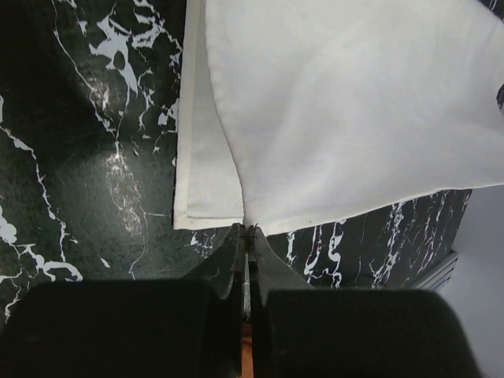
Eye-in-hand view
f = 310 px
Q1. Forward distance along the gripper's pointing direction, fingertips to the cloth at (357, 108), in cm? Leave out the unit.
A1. 14.9

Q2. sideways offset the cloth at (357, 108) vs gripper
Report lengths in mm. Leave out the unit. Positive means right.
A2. +93

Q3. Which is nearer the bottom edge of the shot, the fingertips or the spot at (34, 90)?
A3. the fingertips

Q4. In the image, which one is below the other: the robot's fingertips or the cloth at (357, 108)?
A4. the robot's fingertips

